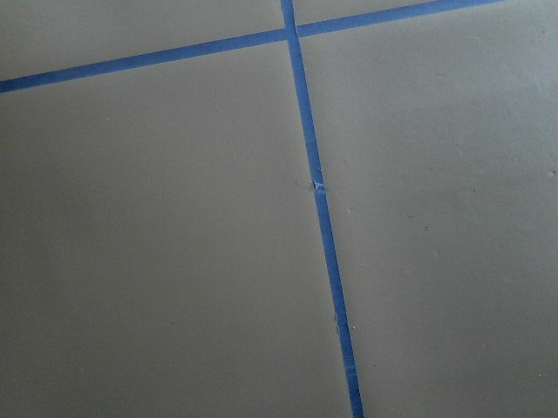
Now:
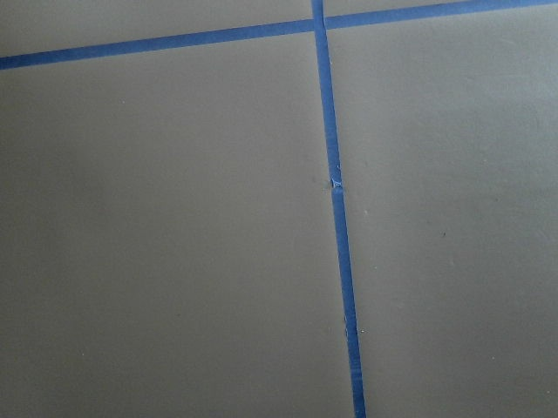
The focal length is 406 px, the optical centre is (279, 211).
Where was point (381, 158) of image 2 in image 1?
[360, 158]
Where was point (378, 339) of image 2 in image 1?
[370, 334]
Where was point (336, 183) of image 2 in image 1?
[318, 184]
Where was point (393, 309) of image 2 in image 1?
[382, 304]
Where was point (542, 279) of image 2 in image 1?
[525, 265]
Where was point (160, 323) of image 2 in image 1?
[156, 332]
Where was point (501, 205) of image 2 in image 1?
[480, 196]
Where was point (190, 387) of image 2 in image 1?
[189, 394]
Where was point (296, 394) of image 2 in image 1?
[292, 393]
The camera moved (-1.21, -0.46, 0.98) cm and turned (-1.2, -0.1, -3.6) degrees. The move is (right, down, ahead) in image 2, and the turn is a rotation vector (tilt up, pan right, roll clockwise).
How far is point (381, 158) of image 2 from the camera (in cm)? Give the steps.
In image 1: (360, 158)
Lens distortion: small
Without the rotation = (360, 158) rotated by (1.2, 0.1, 3.6) degrees = (364, 155)
Disparity in x = 364 − 381 = -17 px
Pixels from centre = 364 − 279 = 85 px
Depth = (focal length × move right − pixels from centre × move ahead) / disparity = (406 × (-1.21) − 85 × 0.98) / (-17) = (-491.26 − 83.3) / (-17) = -574.56 / (-17) = 33.8 cm
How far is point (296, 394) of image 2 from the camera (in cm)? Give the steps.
In image 1: (292, 393)
Lens distortion: small
Without the rotation = (292, 393) rotated by (1.2, 0.1, 3.6) degrees = (282, 383)
Disparity in x = 282 − 296 = -14 px
Pixels from centre = 282 − 279 = 3 px
Depth = (focal length × move right − pixels from centre × move ahead) / disparity = (406 × (-1.21) − 3 × 0.98) / (-14) = (-491.26 − 2.94) / (-14) = -494.2 / (-14) = 35.3 cm
